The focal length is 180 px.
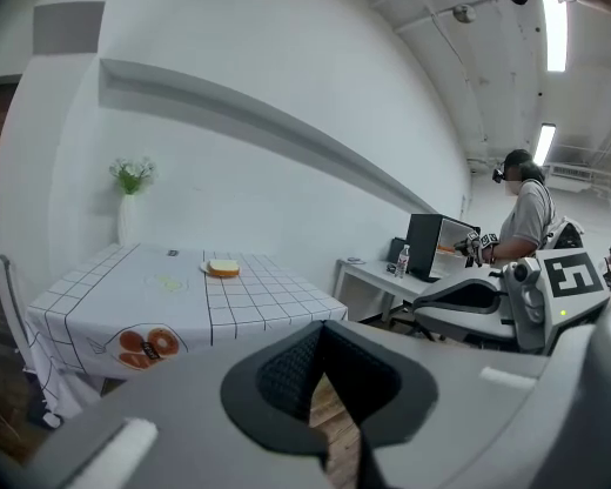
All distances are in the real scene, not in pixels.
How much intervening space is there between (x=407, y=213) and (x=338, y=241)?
1.072m

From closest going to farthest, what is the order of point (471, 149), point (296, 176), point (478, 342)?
point (478, 342)
point (296, 176)
point (471, 149)

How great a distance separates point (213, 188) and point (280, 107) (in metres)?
0.496

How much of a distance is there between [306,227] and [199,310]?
2.721 ft

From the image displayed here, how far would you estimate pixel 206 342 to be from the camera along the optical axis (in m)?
0.325

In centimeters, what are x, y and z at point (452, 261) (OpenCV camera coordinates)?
(113.4, 14.5, 110.2)

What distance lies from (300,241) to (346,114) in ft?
2.770

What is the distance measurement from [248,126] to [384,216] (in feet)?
4.413

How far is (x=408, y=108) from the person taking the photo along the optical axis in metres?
1.253

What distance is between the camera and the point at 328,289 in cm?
135.4

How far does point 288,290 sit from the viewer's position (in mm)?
596

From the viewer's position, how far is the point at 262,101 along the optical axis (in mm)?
656

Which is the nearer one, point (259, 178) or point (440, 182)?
point (259, 178)

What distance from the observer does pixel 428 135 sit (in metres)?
1.544

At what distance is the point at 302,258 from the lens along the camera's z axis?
45.73 inches

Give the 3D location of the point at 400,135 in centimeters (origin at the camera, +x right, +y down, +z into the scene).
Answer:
(80.0, -94.6, 124.5)

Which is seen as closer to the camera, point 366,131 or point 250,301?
point 250,301

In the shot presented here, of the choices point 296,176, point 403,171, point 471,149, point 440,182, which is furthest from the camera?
point 471,149

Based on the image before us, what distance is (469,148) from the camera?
247.1cm

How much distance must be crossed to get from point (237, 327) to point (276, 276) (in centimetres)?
35.4

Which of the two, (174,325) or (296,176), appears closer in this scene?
(174,325)

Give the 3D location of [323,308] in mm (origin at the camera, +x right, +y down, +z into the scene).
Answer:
(52, 193, 515)

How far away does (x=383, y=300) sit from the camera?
1920 mm
